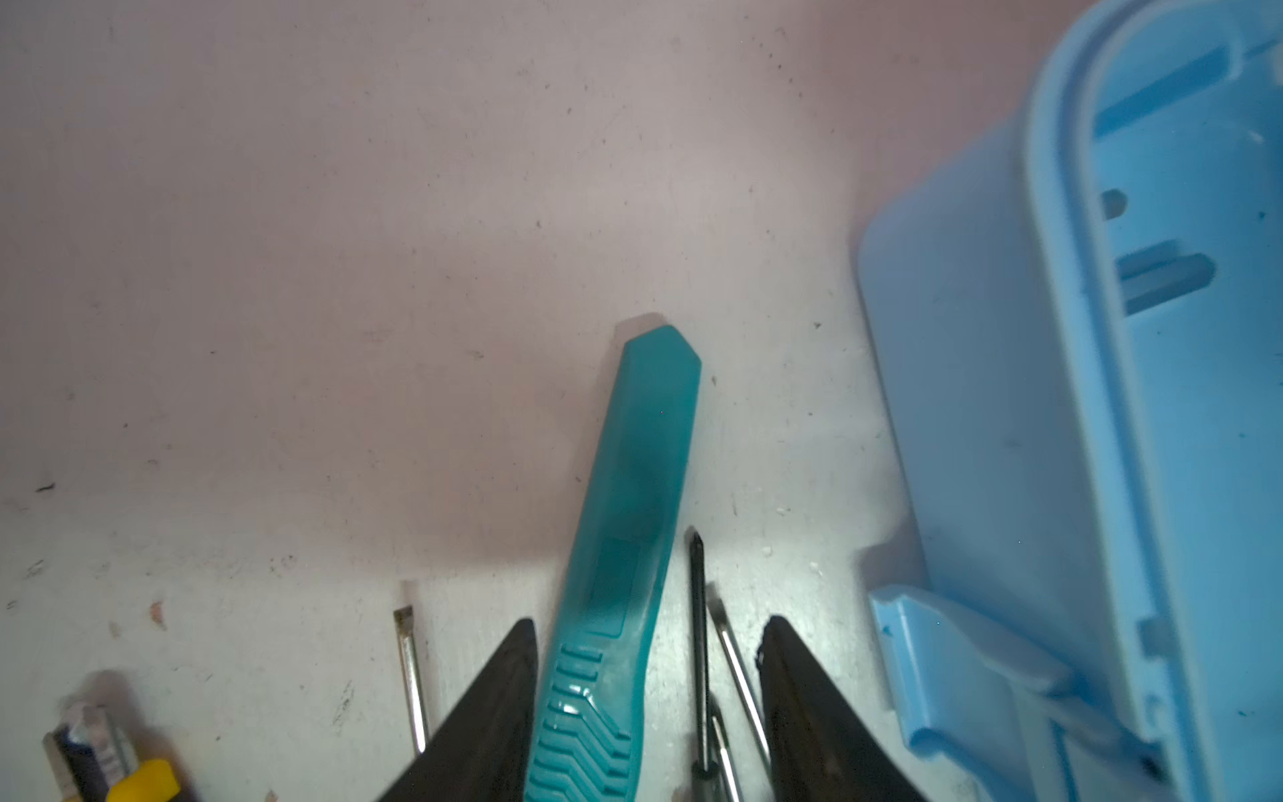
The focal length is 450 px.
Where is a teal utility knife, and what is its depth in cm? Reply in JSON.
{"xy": [623, 542], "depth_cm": 12.5}
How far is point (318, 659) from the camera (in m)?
0.134
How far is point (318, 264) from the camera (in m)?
0.130
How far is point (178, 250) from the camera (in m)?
0.127
